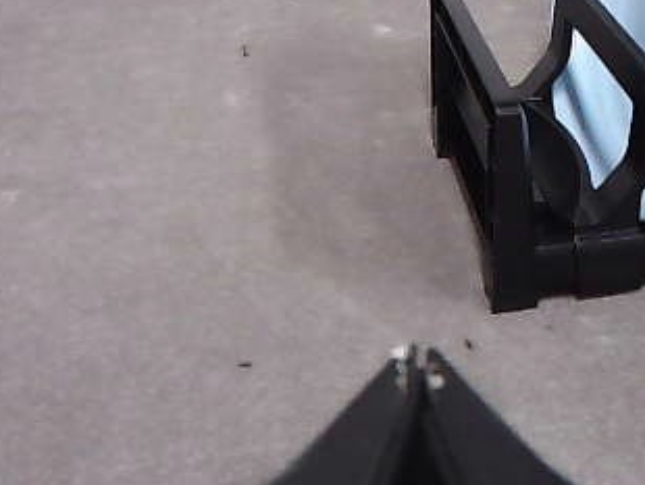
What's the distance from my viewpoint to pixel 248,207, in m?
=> Somewhere near 0.382 m.
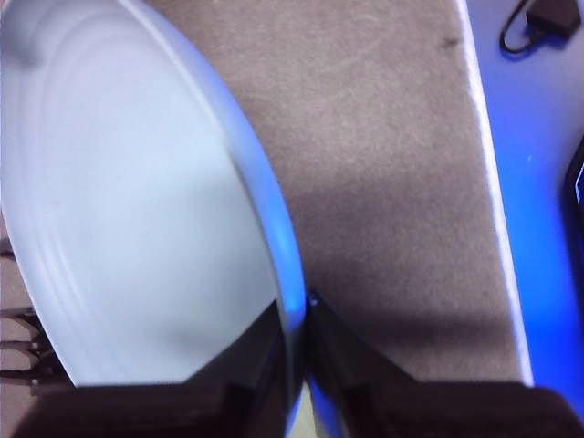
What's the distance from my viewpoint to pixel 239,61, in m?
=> Somewhere near 0.302 m.
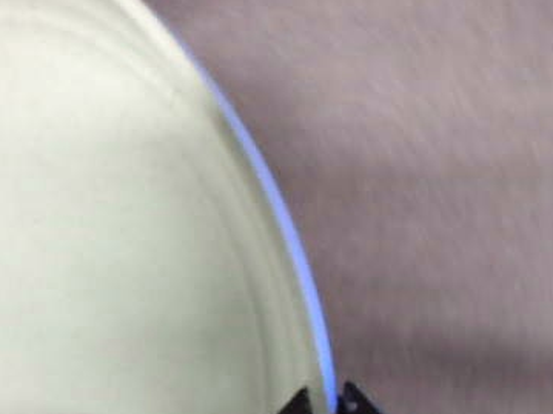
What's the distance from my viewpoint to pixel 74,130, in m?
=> Somewhere near 0.161 m.
